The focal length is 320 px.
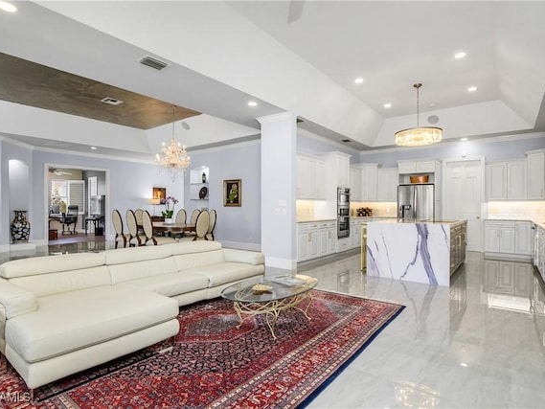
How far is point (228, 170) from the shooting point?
30.2ft

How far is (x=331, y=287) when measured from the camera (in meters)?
4.84

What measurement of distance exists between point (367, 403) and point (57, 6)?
4.21 meters

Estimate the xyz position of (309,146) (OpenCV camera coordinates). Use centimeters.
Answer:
(91, -143, 782)

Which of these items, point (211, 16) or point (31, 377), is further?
point (211, 16)

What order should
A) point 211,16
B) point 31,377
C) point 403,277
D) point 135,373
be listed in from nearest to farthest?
point 31,377 < point 135,373 < point 211,16 < point 403,277

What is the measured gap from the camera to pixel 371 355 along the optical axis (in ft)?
8.80

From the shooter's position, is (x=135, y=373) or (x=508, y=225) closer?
(x=135, y=373)

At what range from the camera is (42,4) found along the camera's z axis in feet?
9.62

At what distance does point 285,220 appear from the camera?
6.33 metres

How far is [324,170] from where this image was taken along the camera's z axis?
803 centimetres

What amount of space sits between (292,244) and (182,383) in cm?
423

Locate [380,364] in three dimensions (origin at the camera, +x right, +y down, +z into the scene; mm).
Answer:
(857, 1268, 2537)

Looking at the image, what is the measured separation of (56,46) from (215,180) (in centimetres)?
603

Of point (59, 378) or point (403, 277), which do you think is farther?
point (403, 277)

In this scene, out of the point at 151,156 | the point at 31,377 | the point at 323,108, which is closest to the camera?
the point at 31,377

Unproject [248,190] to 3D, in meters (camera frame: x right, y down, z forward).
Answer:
(-0.65, -0.39, 8.65)

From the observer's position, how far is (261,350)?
274cm

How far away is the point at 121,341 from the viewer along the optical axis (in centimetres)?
238

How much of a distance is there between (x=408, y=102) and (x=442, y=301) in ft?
16.5

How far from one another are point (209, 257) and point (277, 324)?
63.7 inches

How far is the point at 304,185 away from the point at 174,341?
5031 mm

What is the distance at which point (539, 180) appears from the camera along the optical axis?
742 cm
